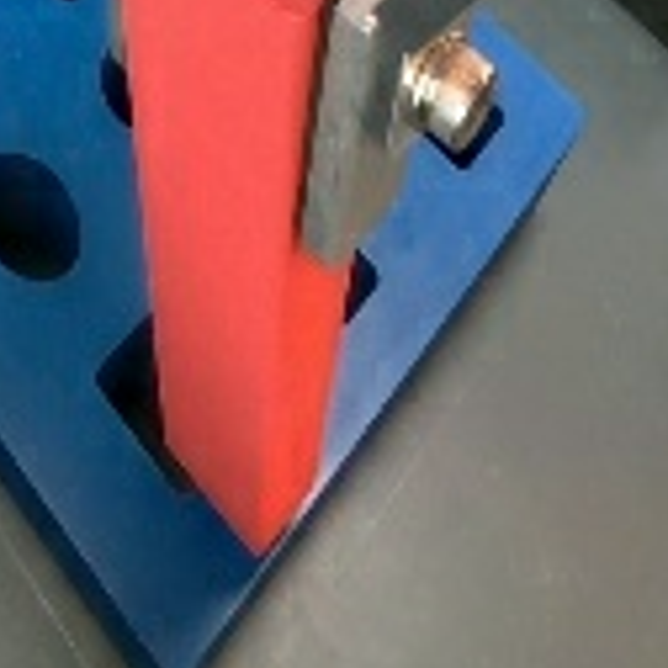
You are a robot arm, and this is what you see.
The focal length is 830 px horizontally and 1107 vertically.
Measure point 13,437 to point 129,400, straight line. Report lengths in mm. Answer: 64
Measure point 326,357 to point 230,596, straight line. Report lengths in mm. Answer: 82
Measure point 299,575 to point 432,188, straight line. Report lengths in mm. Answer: 116
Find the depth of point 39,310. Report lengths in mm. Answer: 262
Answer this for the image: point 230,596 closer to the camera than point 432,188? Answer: yes
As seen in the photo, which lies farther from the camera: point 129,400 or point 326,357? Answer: point 129,400
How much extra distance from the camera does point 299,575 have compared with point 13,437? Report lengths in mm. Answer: 58
